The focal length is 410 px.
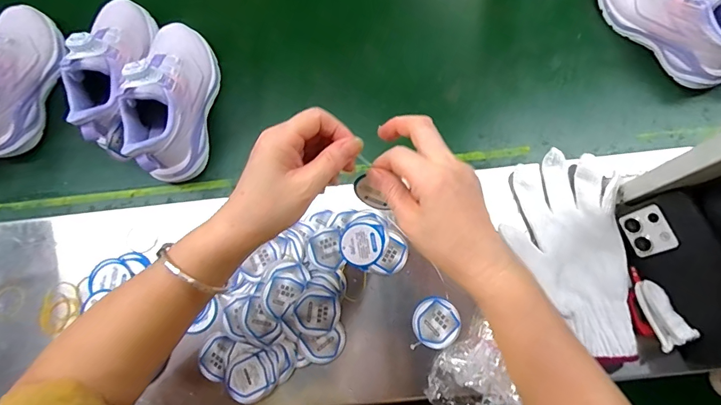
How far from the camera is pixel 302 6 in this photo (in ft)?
1.805

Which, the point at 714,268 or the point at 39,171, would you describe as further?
the point at 39,171

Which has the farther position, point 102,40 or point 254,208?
point 102,40

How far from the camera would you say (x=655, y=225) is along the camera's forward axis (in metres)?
0.403

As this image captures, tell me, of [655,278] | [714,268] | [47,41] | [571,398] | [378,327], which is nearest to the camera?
[571,398]

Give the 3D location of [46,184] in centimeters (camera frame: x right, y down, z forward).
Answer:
(-39.6, -2.3, 54.1)

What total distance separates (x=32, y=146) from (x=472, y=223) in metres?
0.561

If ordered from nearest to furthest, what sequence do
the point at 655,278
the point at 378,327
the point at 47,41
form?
the point at 655,278
the point at 47,41
the point at 378,327

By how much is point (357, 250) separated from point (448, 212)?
7.46 inches

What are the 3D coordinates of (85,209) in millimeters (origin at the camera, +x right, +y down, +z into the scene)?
(-333, 8, 519)

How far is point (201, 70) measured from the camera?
52.1 cm

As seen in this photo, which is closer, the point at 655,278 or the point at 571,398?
the point at 571,398

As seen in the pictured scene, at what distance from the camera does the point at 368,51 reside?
54.6 centimetres

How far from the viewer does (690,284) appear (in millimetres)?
382

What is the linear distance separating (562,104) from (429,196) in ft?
1.095

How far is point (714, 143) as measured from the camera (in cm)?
30.8

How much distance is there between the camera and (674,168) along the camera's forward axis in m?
0.356

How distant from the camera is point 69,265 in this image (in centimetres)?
49.0

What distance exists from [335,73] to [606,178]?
35.4 centimetres

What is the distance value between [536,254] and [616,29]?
0.336m

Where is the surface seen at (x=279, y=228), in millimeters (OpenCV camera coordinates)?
(-61, 20, 316)

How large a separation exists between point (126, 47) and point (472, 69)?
43.2 cm

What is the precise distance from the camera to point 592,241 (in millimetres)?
428
